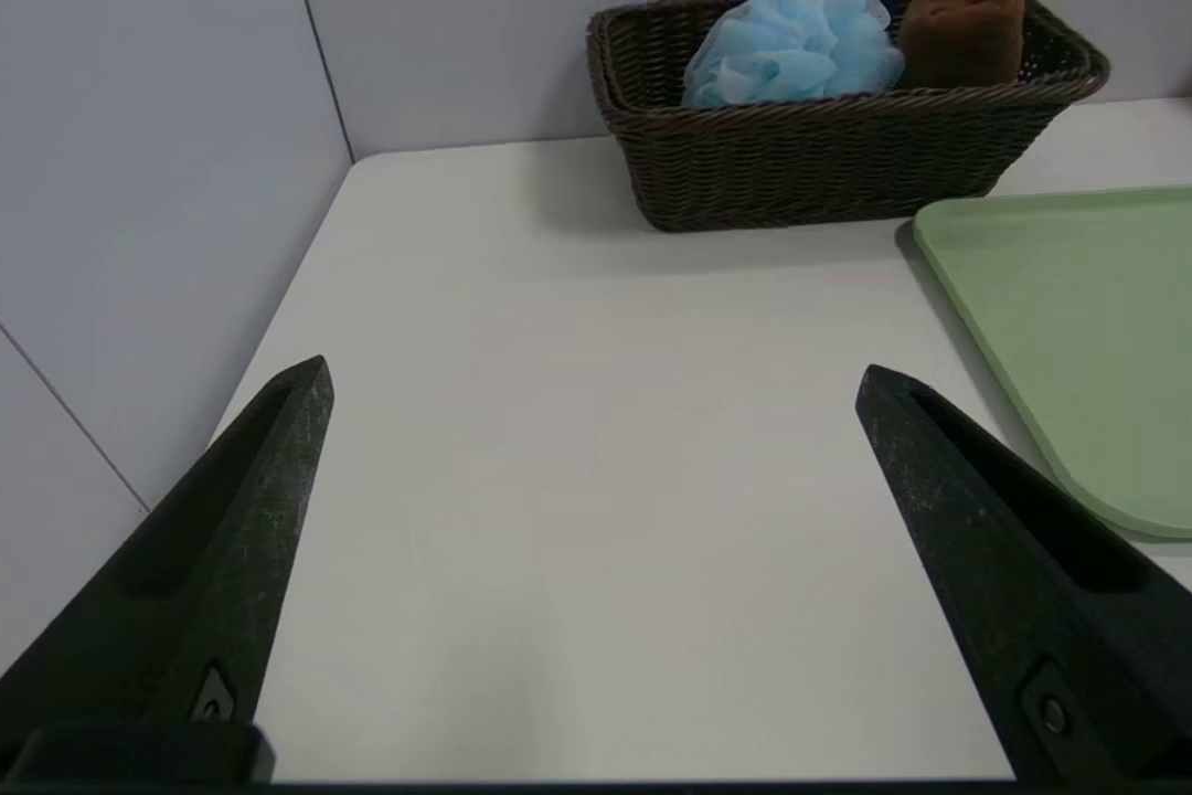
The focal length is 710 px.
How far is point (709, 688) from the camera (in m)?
0.274
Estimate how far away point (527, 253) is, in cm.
50.8
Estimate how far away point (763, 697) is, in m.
0.269
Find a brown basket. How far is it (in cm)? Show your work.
Pixel: (847, 158)
Edges: (605, 119), (1091, 93)
Size in pixels = √((1091 - 605)² + (119 - 93)²) = 487 px
Physical size ≈ 27.4 cm
Depth = focal length · physical size / size in pixels = 710 · 27.4 / 487 = 39.9 cm
